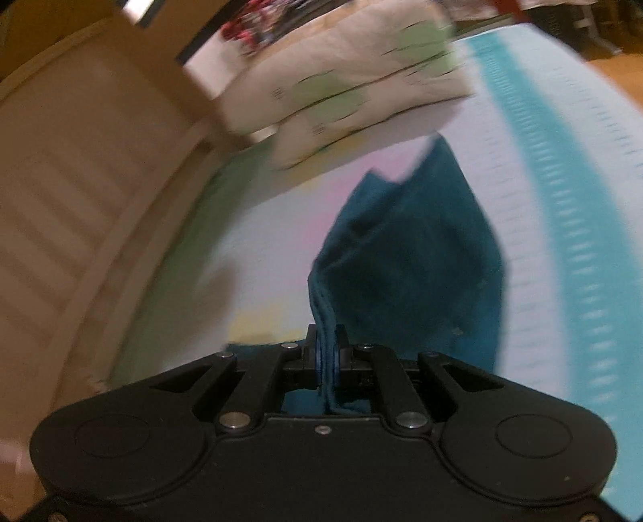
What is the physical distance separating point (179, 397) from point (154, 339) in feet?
2.933

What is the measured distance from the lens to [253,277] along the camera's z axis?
62.7 cm

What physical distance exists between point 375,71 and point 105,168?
0.917 m

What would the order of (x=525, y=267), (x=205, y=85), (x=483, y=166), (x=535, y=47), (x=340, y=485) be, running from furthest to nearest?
1. (x=205, y=85)
2. (x=535, y=47)
3. (x=483, y=166)
4. (x=525, y=267)
5. (x=340, y=485)

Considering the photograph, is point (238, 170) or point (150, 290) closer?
point (150, 290)

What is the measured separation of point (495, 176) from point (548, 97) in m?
0.254

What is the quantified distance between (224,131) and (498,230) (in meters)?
1.198

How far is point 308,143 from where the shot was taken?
0.685 metres

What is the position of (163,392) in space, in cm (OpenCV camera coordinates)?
(-4.0, 3.0, 6.2)

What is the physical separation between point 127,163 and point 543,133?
1197mm

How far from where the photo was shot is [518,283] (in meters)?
0.288

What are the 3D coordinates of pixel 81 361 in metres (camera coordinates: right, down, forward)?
(-0.763, 0.292, 0.684)

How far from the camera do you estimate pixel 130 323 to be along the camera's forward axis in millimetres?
817

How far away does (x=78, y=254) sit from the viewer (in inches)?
28.13

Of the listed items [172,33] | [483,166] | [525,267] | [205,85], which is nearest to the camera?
[525,267]

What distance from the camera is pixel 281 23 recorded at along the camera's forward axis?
1.081 meters

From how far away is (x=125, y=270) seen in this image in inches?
33.72

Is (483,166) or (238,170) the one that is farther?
(238,170)

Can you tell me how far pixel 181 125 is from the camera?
1.070m

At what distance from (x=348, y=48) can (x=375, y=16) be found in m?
0.089

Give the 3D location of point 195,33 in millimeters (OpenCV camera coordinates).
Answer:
(-502, -897, 817)

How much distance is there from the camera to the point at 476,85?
0.541 metres
